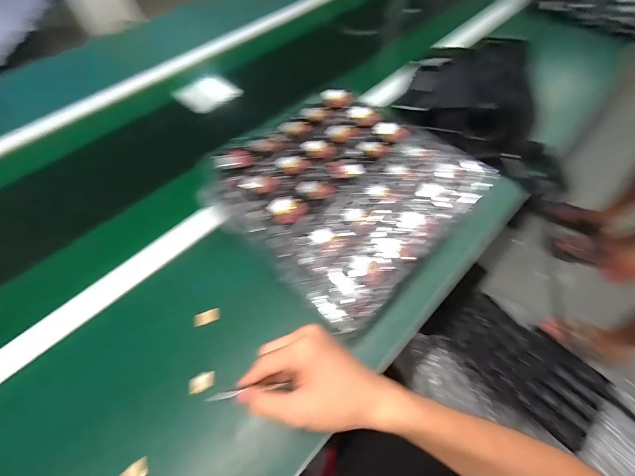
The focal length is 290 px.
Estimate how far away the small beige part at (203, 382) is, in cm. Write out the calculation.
Opposite edges: (188, 389), (215, 376)
Physical size ~ 3.3 cm
Apparent size = sqrt((215 - 188)**2 + (389 - 376)**2) = 30 px
Depth = focal length * physical size / apparent size = 290 * 3.3 / 30 = 31.9 cm
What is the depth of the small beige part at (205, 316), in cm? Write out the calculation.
Opposite edges: (193, 322), (220, 312)
Physical size ~ 3.6 cm
Apparent size = sqrt((220 - 193)**2 + (322 - 312)**2) = 29 px
Depth = focal length * physical size / apparent size = 290 * 3.6 / 29 = 36.0 cm
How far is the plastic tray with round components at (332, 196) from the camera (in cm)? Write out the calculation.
Opposite edges: (214, 152), (386, 305)
Physical size ~ 31.0 cm
Apparent size = sqrt((386 - 214)**2 + (305 - 152)**2) = 230 px
Depth = focal length * physical size / apparent size = 290 * 31.0 / 230 = 39.1 cm
